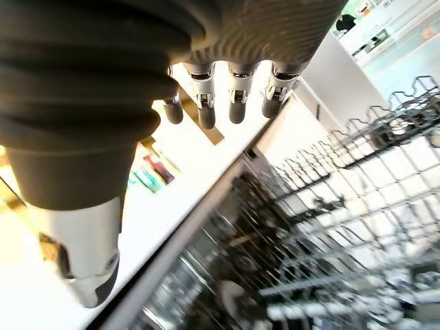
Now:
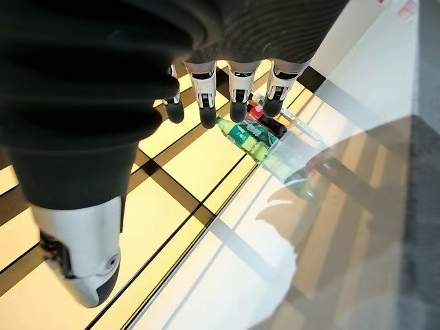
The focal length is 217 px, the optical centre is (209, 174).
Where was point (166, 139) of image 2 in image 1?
hidden
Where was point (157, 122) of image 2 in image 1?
on the gripper
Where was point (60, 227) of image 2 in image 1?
on the gripper
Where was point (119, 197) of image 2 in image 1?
on the gripper
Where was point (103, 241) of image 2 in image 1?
on the gripper
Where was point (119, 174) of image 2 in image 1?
on the gripper
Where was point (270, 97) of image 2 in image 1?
on the gripper
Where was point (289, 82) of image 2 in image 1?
on the gripper
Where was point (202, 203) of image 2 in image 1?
hidden
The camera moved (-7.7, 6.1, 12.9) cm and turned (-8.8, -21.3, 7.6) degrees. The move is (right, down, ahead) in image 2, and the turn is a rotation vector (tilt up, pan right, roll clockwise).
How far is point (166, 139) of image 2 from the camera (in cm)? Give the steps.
In image 1: hidden, so can't triangulate
Depth ≈ 68.1 cm
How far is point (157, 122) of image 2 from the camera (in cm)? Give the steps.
In image 1: it moves with the camera, so can't triangulate
Depth ≈ 6.7 cm
